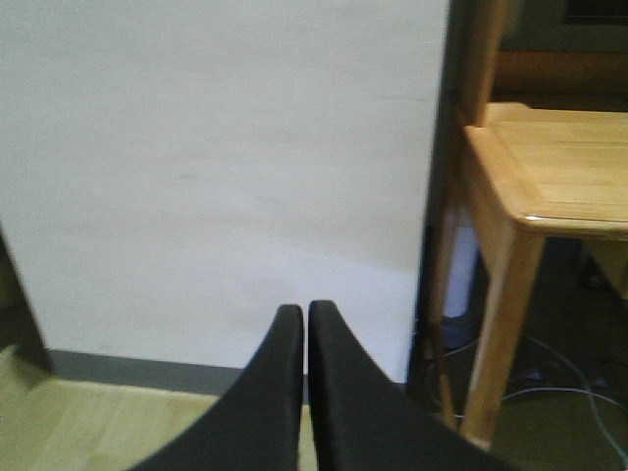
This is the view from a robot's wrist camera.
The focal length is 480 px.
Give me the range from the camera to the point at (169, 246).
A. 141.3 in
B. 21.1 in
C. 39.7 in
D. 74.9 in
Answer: C
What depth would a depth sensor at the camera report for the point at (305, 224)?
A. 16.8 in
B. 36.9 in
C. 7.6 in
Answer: B
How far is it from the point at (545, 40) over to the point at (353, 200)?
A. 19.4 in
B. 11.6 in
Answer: A
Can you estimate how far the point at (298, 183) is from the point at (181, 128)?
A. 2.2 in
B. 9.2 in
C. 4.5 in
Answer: B
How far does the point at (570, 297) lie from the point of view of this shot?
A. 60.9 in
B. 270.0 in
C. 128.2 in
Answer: A
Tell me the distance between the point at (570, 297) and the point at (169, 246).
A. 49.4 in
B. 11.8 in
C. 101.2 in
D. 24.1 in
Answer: A
